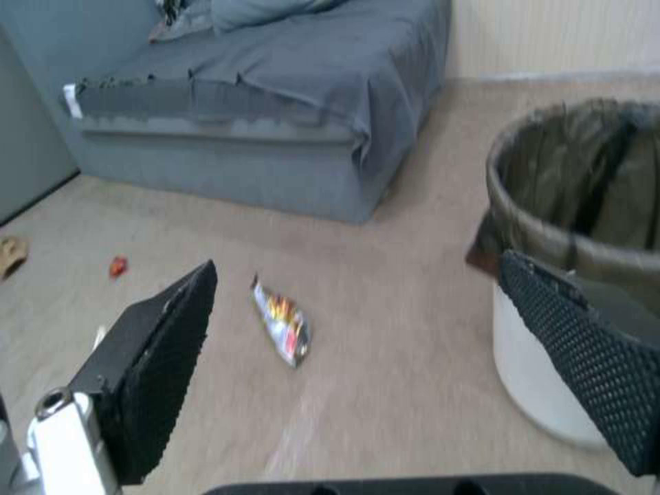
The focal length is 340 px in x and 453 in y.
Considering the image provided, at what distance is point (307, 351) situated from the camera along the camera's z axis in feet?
1.966

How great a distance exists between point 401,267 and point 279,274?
0.265m

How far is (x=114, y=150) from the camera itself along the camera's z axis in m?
1.259

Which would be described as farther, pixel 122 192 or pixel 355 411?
pixel 122 192

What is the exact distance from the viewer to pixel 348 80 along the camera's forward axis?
669 mm

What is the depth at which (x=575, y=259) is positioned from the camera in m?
0.310

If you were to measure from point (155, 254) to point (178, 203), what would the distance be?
0.679ft

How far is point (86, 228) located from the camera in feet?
3.534

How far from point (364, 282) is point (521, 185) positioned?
12.46 inches

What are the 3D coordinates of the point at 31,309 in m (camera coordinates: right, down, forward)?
(-0.749, 0.108, 0.842)

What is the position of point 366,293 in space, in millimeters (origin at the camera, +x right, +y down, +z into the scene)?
(75, 61, 672)

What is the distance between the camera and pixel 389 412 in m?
0.498

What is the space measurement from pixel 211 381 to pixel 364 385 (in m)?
0.268

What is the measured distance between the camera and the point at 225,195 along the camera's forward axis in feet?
3.436

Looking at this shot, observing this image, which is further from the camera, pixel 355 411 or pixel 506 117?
pixel 506 117

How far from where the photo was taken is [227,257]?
82.6cm

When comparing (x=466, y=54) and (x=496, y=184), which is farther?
(x=466, y=54)

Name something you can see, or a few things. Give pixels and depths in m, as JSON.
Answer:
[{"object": "snack wrapper", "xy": [283, 324], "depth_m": 0.641}, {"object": "small red scrap", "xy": [117, 267], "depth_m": 0.883}]
